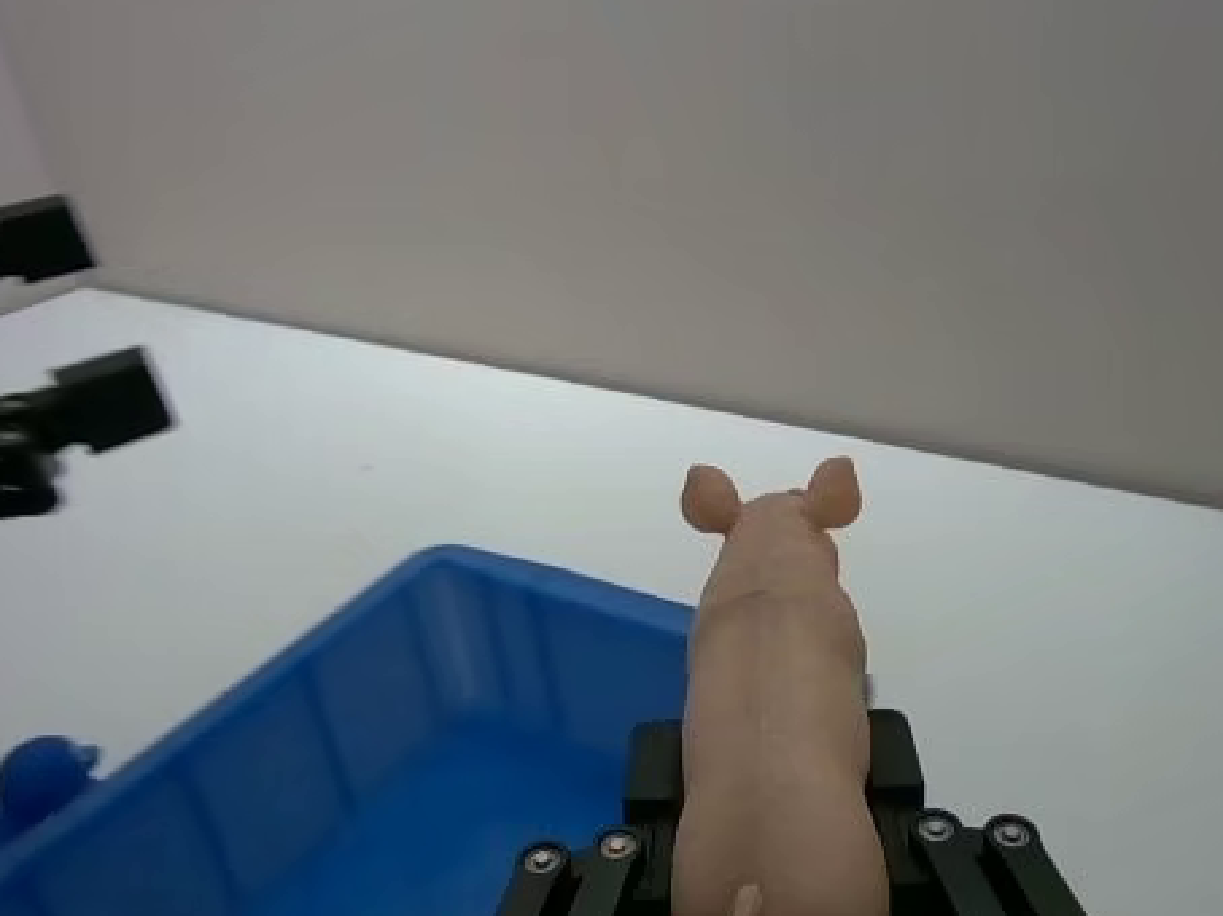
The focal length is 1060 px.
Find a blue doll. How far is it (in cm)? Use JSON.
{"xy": [17, 788], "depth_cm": 33.6}
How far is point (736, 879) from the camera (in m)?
0.128
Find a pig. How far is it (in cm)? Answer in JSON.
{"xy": [771, 645], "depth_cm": 15.4}
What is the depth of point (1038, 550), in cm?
48.9
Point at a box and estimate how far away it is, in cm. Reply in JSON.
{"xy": [289, 833], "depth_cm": 34.0}
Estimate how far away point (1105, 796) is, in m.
0.364
